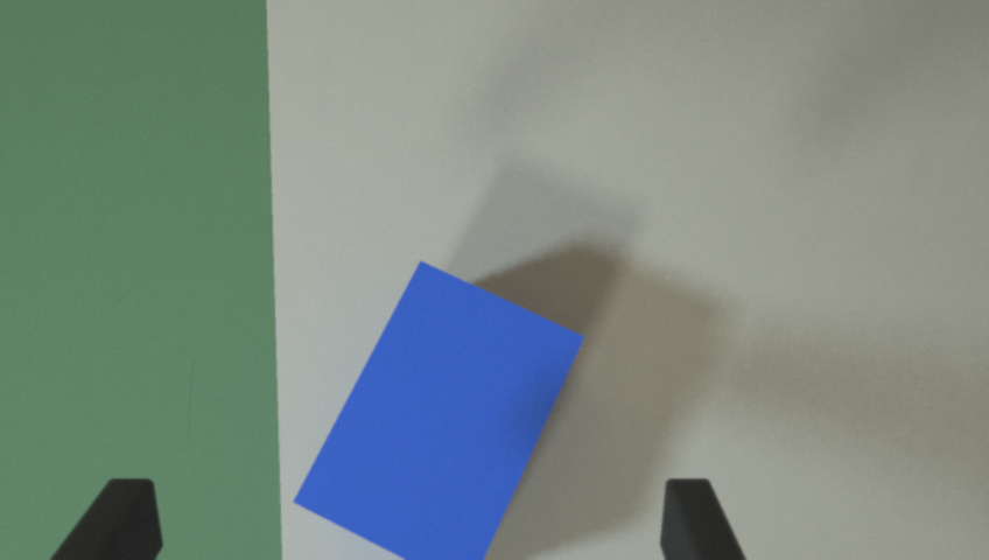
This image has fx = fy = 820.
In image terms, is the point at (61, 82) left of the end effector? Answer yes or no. yes
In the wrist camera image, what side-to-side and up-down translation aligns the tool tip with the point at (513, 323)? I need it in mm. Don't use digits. right nineteen millimetres, up three millimetres
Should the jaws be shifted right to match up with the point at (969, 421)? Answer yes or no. yes
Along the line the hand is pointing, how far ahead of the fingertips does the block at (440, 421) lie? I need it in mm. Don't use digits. fifty-five millimetres
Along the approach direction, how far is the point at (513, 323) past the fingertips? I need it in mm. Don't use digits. sixty-nine millimetres
